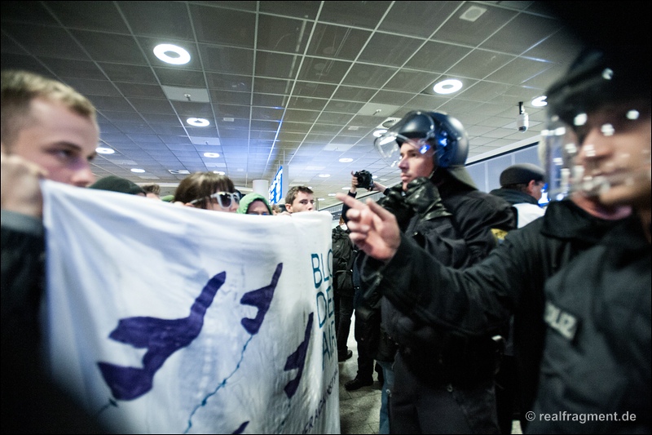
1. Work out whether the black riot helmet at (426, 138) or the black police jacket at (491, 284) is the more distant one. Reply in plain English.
Checking the black riot helmet at (426, 138) against the black police jacket at (491, 284), the farther from the camera turns out to be the black riot helmet.
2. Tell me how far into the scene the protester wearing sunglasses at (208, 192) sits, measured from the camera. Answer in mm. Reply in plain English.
Along the camera's viewing axis, the protester wearing sunglasses at (208, 192) is 1207 millimeters out.
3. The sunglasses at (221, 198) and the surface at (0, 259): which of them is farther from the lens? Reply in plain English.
Of the sunglasses at (221, 198) and the surface at (0, 259), the one with the larger depth is the sunglasses at (221, 198).
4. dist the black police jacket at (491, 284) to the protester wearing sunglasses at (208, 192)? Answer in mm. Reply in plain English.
From the black police jacket at (491, 284) to the protester wearing sunglasses at (208, 192) it is 952 millimeters.
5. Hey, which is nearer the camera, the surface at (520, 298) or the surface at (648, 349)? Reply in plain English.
From the camera's viewpoint, the closer of the surface at (520, 298) and the surface at (648, 349) is the surface at (648, 349).
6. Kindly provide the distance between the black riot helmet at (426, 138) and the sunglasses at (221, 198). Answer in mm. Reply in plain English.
The estimated distance from the sunglasses at (221, 198) to the black riot helmet at (426, 138) is 748 millimeters.
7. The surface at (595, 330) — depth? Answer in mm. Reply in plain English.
The surface at (595, 330) has a depth from the camera of 554 millimeters.
